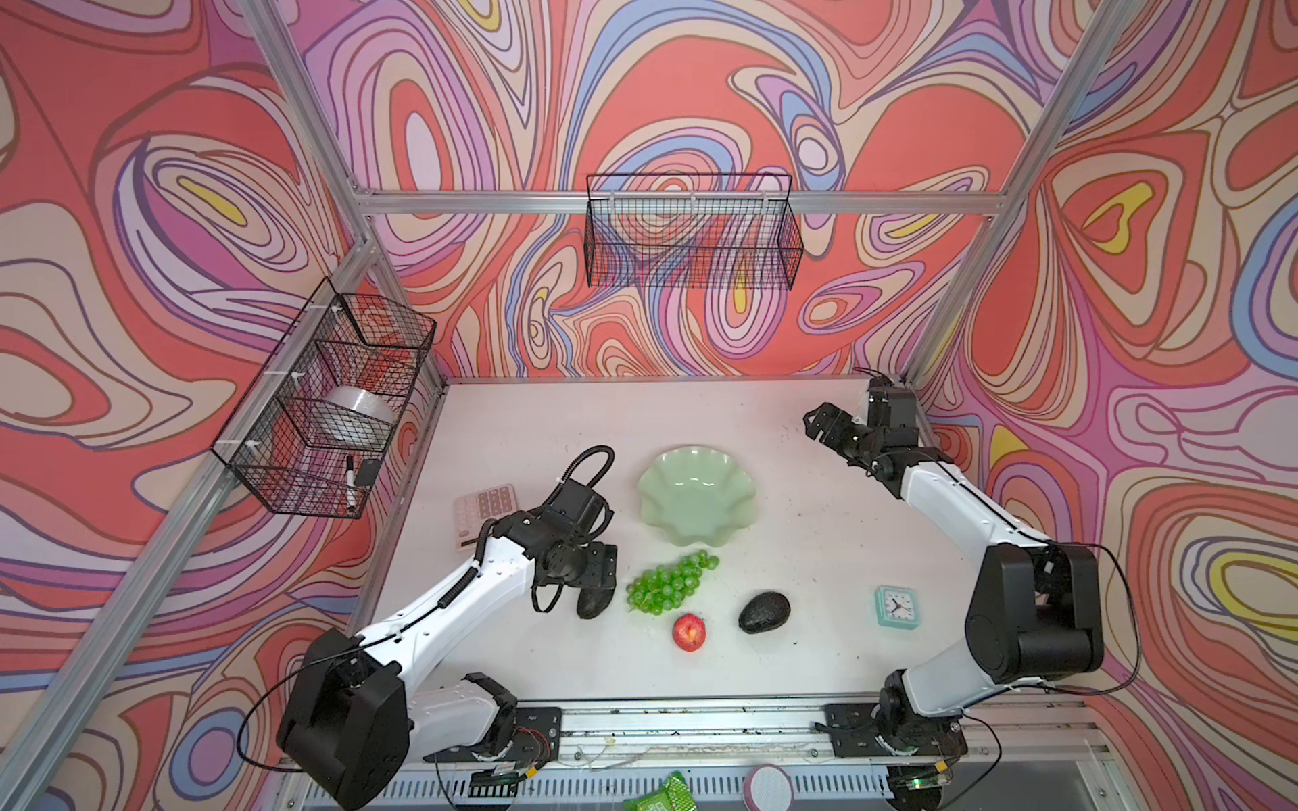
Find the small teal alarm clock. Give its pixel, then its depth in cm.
(897, 606), 85.8 cm
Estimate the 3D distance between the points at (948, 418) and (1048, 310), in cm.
34.5
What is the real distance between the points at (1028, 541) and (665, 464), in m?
0.632
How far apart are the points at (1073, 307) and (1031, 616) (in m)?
0.594
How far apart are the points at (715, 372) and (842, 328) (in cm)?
31.9
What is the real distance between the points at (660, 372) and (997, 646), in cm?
92.6
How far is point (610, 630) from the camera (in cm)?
85.8
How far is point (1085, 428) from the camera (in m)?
0.769
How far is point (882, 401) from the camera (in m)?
0.721
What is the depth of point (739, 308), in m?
1.141
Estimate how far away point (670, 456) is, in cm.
102.2
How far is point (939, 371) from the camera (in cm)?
117.8
